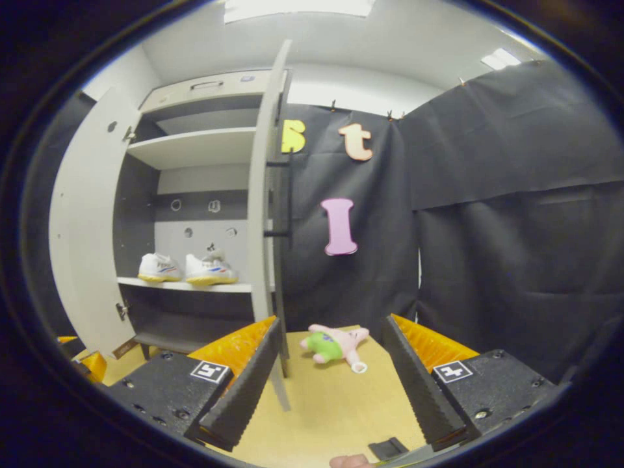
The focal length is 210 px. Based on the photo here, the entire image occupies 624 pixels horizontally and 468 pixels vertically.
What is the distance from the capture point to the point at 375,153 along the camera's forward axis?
1.033 meters

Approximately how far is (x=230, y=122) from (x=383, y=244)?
0.940m

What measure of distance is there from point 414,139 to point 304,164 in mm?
641

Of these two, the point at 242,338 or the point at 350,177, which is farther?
the point at 350,177

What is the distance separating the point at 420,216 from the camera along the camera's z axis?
3.210ft

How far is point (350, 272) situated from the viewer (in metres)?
0.985

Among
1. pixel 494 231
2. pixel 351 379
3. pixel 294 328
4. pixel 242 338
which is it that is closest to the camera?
pixel 242 338

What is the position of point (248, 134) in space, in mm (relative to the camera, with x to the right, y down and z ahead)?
(-179, -308, 492)

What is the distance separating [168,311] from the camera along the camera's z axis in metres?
0.615

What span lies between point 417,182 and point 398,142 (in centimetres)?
32.9

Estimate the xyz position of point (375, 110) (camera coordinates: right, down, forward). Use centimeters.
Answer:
(38.5, -91.1, 107.4)

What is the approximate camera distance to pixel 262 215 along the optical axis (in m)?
0.217

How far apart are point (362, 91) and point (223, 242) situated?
1.367 metres

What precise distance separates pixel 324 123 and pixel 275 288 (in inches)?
40.62

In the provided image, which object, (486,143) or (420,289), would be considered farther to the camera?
(420,289)

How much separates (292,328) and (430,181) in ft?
3.543

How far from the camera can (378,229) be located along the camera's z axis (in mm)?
1016

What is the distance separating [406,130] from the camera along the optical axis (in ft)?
3.314

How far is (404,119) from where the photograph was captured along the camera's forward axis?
100.8cm

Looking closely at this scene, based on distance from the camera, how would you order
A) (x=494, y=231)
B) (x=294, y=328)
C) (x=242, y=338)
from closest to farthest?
1. (x=242, y=338)
2. (x=494, y=231)
3. (x=294, y=328)

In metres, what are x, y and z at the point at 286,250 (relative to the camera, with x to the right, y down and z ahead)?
(-0.115, 0.085, 0.945)

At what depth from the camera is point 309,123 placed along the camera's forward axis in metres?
1.012

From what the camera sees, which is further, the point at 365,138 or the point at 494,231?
the point at 365,138
